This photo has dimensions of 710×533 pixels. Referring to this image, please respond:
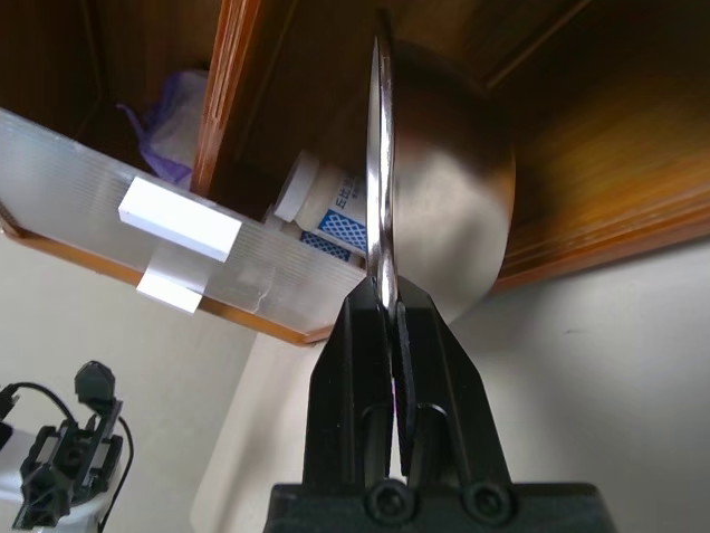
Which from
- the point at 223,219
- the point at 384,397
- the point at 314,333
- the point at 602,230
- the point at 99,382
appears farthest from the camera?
the point at 314,333

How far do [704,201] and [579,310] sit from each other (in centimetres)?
5.8

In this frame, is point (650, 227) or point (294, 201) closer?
point (650, 227)

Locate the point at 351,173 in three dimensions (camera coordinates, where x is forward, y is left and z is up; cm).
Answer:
(36.9, 0.3, 7.8)

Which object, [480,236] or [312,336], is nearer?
[480,236]

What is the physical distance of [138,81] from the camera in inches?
16.87

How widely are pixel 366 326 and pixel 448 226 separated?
0.157 feet

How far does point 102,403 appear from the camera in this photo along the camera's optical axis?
13.93 inches

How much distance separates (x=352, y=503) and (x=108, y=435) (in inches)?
15.09

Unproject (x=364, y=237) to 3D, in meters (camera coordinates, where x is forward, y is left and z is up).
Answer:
(0.364, -0.008, 0.024)

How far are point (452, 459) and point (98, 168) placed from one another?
24.0cm

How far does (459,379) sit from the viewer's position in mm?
73

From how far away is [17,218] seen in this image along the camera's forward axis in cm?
37.6

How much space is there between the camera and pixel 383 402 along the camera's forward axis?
0.070 metres

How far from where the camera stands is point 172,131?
0.359m

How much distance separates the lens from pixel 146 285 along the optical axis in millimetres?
416

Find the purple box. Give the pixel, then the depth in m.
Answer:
[165,123], 0.361 m

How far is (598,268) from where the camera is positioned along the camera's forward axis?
6.78 inches
